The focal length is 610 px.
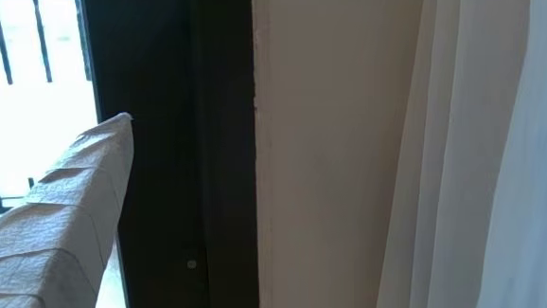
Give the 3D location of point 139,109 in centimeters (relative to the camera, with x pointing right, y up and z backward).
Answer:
(-9.3, 3.0, -43.3)

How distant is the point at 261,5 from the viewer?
363mm

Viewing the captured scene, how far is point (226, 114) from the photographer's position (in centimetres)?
41.4

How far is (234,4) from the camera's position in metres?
0.390

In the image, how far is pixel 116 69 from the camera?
1.401ft

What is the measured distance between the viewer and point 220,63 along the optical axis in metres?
0.404

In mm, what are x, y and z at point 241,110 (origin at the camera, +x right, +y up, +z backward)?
(-20, 28, -410)

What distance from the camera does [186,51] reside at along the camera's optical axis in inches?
16.31

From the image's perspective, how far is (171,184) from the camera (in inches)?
17.66

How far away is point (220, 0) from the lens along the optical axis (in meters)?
0.392

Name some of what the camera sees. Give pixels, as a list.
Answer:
- white sheer (486,201)
